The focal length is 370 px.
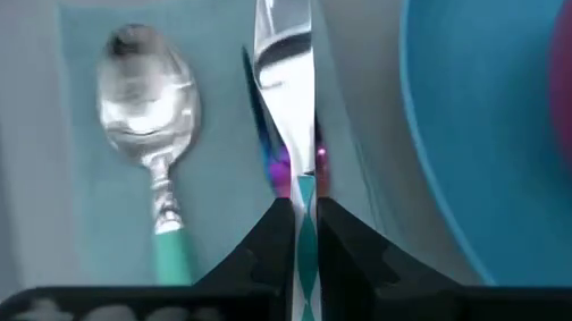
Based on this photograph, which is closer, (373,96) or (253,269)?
(253,269)

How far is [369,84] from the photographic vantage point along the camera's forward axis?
16.8 centimetres

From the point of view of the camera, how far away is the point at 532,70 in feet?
0.54

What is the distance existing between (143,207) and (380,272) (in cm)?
11.6

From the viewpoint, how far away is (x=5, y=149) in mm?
158

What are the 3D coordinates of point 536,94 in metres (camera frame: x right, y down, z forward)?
(0.108, -0.029, 0.161)

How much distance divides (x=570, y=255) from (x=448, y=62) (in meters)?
0.09

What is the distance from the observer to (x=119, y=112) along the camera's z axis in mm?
152

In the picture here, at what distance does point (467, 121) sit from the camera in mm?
156

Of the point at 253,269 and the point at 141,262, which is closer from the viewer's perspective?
the point at 253,269

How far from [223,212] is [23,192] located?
88 mm

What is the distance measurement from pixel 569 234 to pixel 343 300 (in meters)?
0.12

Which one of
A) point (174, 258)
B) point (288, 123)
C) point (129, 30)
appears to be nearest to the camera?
point (288, 123)

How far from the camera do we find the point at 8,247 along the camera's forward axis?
144mm

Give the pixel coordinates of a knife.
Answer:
(285, 47)

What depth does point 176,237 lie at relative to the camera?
0.14 meters

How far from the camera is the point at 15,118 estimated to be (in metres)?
0.16

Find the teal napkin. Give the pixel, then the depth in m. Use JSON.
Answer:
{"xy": [91, 182], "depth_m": 0.156}

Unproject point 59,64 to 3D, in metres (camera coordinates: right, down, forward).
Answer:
(-0.110, -0.047, 0.172)
